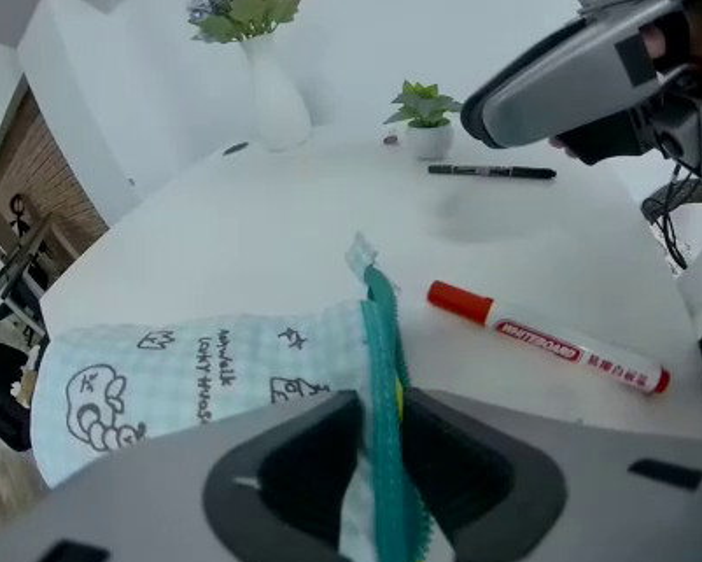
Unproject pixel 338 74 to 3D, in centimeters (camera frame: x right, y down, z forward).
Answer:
(-3.9, -50.6, 54.2)

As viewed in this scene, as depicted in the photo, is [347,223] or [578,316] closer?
[578,316]

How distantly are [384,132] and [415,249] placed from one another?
12.59 inches

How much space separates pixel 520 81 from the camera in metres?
0.071

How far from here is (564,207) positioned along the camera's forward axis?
0.637 feet

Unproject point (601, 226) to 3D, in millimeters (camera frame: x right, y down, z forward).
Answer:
(216, -44, 168)

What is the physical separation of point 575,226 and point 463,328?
0.146 m

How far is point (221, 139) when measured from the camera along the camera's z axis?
0.755 m

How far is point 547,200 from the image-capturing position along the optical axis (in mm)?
205

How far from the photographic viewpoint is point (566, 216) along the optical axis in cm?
18.6

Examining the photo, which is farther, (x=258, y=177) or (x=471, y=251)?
(x=258, y=177)

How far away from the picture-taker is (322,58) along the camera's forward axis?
51.9 centimetres

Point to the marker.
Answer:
[550, 342]

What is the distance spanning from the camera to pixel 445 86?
49.9 centimetres

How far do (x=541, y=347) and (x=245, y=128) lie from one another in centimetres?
88.3

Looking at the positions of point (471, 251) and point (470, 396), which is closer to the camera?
point (470, 396)

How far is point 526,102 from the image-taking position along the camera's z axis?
0.075 metres

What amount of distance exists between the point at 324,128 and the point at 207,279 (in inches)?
16.67
